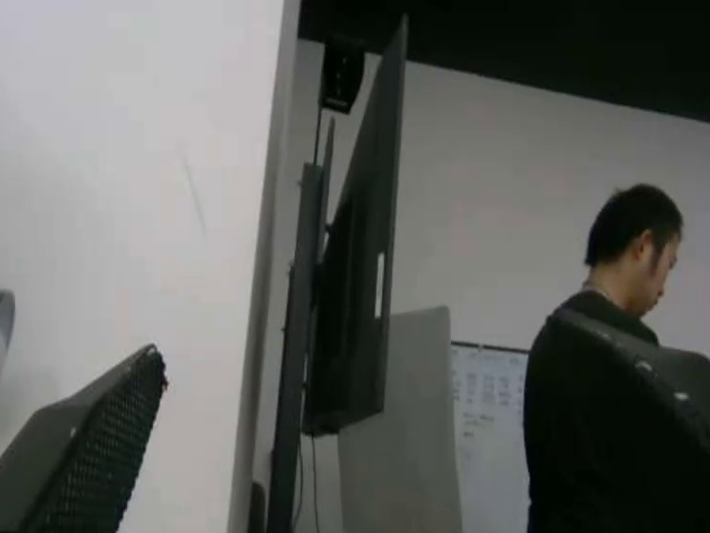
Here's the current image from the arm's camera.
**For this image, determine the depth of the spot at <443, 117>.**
The camera is 3.14 m from the spot at <443, 117>.

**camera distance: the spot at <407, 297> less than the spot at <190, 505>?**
No.

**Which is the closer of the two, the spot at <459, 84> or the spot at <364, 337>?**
The spot at <364, 337> is closest.

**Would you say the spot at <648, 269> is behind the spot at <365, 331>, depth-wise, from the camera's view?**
Yes.

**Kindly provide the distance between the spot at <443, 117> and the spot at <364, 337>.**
~2.57 m

